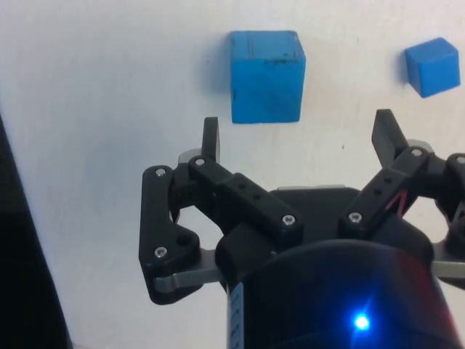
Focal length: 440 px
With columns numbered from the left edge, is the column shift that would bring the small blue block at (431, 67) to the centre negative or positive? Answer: negative
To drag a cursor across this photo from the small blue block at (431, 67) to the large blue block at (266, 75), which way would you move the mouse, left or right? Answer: left
